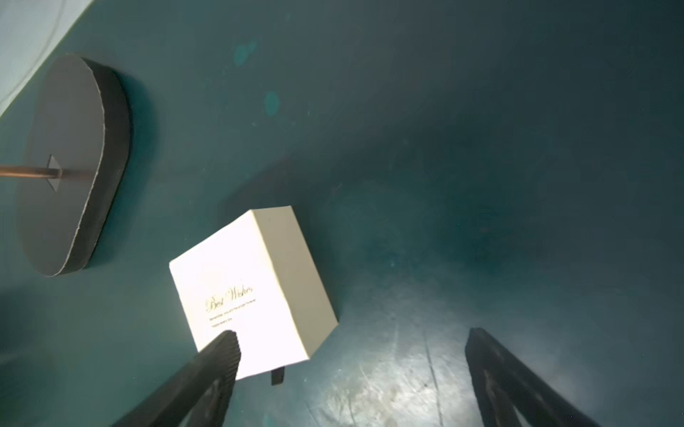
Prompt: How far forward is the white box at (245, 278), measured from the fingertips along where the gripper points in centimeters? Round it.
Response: 4

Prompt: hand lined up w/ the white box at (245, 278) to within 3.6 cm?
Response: No

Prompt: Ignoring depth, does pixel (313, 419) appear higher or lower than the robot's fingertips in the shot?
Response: Lower

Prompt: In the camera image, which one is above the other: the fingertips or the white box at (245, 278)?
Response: The white box at (245, 278)

